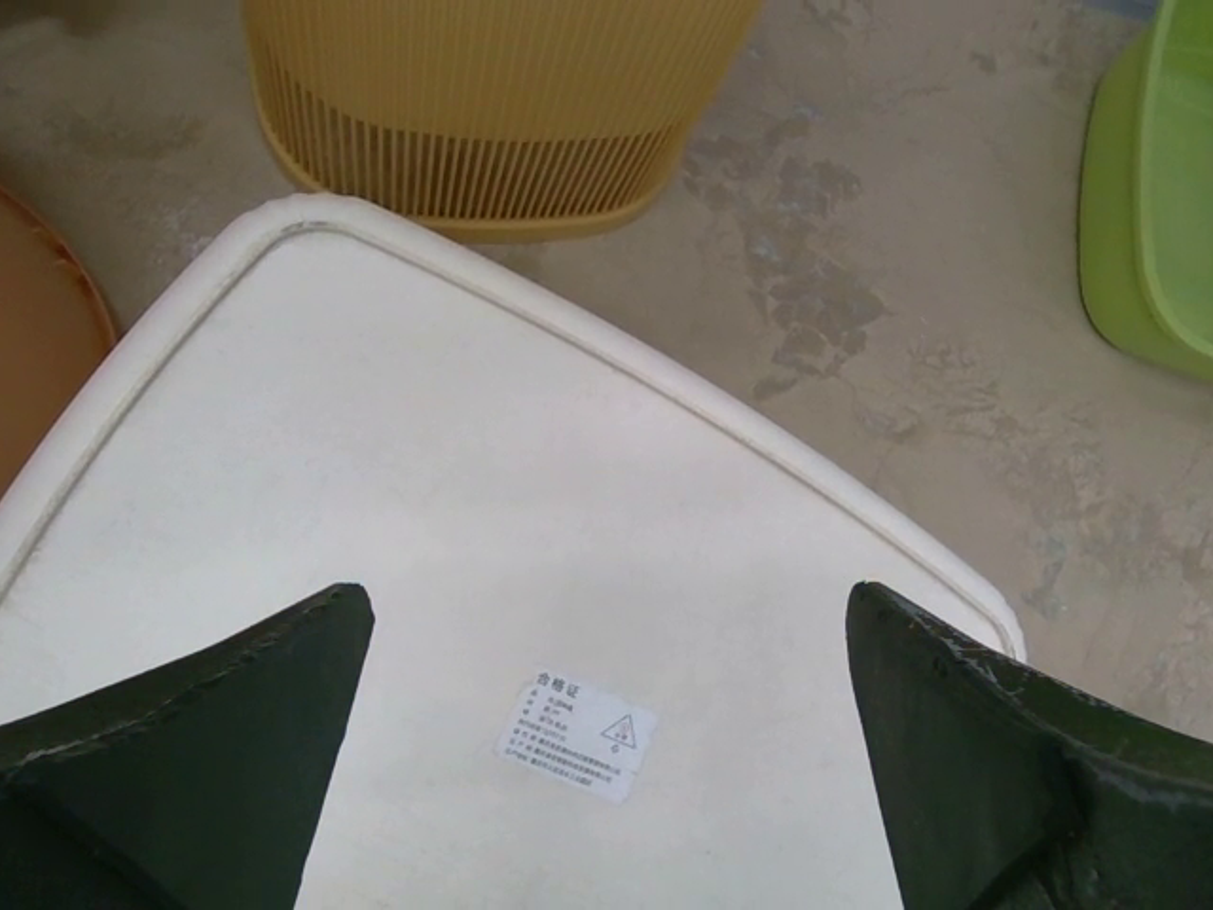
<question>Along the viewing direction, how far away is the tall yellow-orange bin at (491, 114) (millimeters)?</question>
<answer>349 mm</answer>
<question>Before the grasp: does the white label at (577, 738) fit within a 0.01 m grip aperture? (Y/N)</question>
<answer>N</answer>
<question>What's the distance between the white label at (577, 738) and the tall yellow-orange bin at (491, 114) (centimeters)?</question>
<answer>25.7 cm</answer>
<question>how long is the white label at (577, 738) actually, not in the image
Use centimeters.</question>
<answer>4.6 cm</answer>
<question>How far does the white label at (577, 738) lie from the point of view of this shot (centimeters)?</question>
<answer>26.5 cm</answer>
